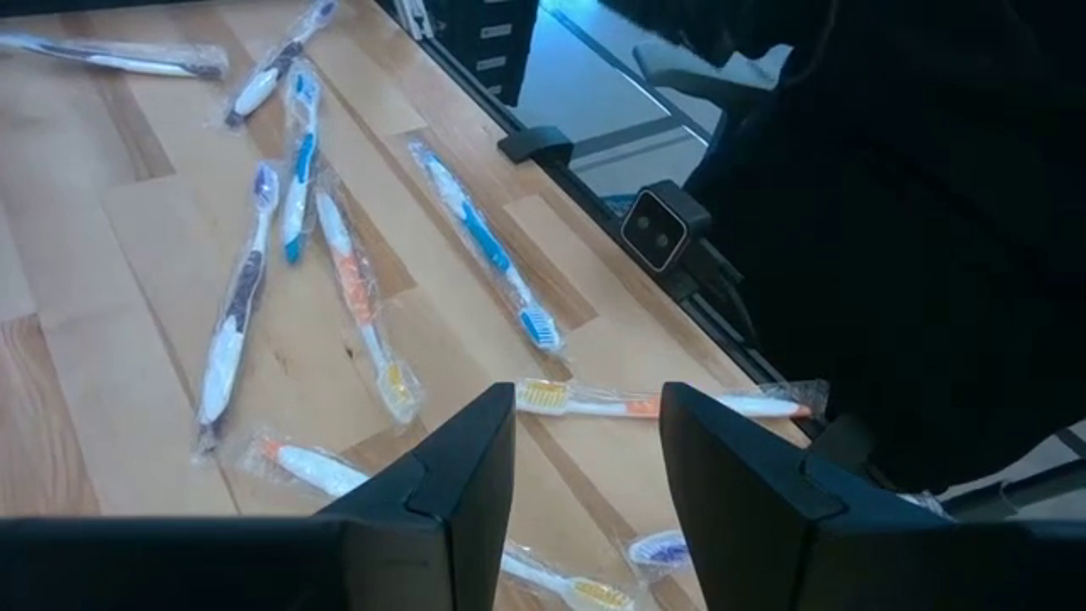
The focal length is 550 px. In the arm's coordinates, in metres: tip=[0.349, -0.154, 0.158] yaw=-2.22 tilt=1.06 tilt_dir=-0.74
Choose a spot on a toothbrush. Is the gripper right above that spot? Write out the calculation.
Toothbrush: pixel (228, 340)
Going straight down, the gripper lands at: (509, 606)
Error right in the picture ≈ -0.152 m
Error up in the picture ≈ 0.113 m
Picture right, in the arm's axes = (cos(yaw), sin(yaw)) = (cos(-2.22), sin(-2.22)) = (-0.605, -0.797)
Picture up, in the arm's axes = (-sin(yaw), cos(yaw)) = (0.797, -0.605)
Move = error right × picture right + error up × picture up = -0.152 × (-0.605, -0.797) + 0.113 × (0.797, -0.605) = (0.182, 0.053) m
Goal = tip + move = (0.349, -0.154) + (0.182, 0.053) = (0.531, -0.101) m
Length of the move = √(0.182² + 0.053²) = 0.190 m
Lined up (within 0.02 m)? 0.190 ≥ 0.02, so no
